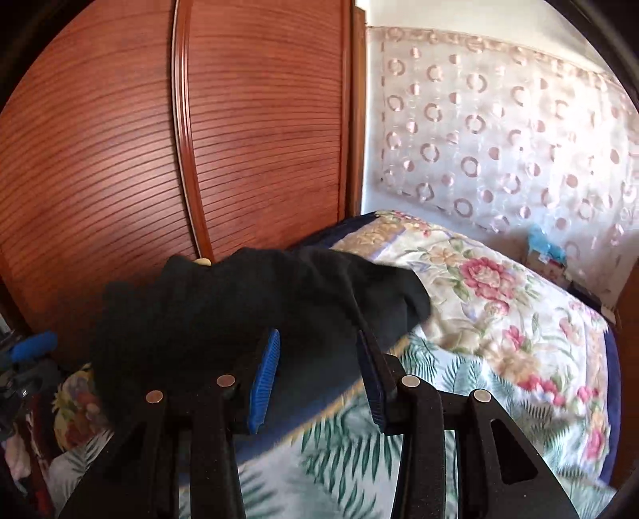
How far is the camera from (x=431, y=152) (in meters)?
1.25

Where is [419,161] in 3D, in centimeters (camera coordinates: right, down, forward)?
(61.3, -66.8, 133.0)

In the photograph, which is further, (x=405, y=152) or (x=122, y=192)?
(x=405, y=152)

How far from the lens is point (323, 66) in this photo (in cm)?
79.2

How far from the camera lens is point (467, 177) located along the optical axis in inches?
47.01

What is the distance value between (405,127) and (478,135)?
0.45 meters

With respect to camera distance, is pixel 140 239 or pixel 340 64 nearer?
pixel 140 239

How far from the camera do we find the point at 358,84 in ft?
3.37

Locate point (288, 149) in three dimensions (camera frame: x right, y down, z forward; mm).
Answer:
(-117, -479, 892)

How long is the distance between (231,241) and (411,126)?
1.21 meters

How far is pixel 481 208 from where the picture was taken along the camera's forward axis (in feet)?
4.03

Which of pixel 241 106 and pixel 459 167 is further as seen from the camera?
pixel 459 167

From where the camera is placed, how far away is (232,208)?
81.6 centimetres

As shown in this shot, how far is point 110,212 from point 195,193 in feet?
0.92

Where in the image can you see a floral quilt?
(499,299)

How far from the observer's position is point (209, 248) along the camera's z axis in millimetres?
810

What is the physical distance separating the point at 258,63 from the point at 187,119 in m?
0.31

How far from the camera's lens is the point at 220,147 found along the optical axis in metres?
0.67
